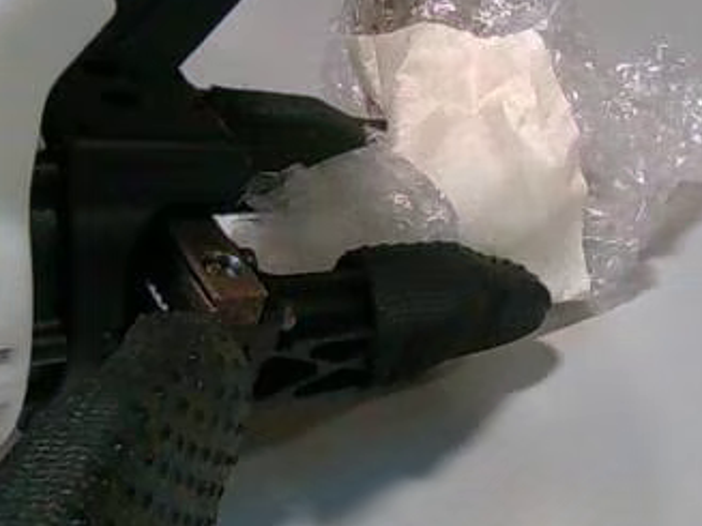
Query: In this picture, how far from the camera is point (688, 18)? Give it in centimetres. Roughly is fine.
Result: Maybe 34 cm.
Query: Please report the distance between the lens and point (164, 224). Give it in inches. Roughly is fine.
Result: 5 in from the camera.
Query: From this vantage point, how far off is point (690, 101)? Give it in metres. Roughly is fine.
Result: Its depth is about 0.21 m.
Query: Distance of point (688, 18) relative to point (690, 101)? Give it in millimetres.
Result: Somewhere around 151 mm.
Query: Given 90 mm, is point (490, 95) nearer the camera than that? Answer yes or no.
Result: no
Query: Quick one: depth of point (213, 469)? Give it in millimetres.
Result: The depth is 92 mm.
